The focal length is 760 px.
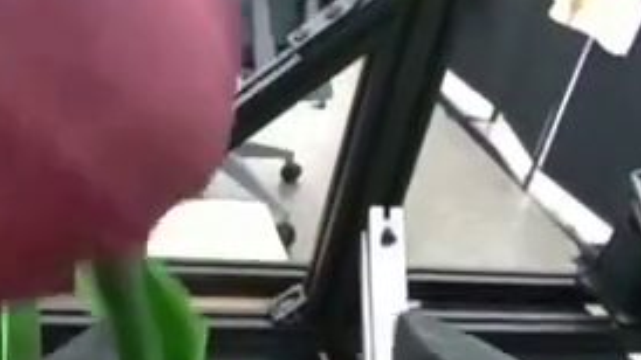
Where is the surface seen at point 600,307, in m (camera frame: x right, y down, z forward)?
(0.203, 0.095, 0.589)

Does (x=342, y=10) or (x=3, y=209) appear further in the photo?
(x=342, y=10)

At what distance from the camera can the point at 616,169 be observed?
267.6 centimetres

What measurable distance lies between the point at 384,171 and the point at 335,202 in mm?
34

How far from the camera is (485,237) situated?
8.481 feet

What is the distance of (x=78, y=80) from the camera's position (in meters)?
0.06

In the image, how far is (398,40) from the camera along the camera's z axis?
1.321ft

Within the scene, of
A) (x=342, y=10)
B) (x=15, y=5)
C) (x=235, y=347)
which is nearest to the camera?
(x=15, y=5)

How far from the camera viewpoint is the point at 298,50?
392mm

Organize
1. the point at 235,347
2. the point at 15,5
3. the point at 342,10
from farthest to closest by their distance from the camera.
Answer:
1. the point at 235,347
2. the point at 342,10
3. the point at 15,5

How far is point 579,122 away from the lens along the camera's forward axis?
283.7 cm

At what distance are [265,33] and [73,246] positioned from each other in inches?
70.98

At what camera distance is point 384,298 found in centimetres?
43.7

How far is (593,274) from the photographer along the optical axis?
23.54 inches

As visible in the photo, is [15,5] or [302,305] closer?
[15,5]

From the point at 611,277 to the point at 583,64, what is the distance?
2390 millimetres

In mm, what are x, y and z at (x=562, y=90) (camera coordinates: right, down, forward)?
(852, -318, 2893)

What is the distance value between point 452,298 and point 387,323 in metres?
0.14

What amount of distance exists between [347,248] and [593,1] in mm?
2523

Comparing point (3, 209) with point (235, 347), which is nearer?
point (3, 209)

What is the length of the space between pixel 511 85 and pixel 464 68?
364mm

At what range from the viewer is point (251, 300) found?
50.4 centimetres

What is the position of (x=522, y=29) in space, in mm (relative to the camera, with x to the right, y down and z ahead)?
(767, -581, 3116)
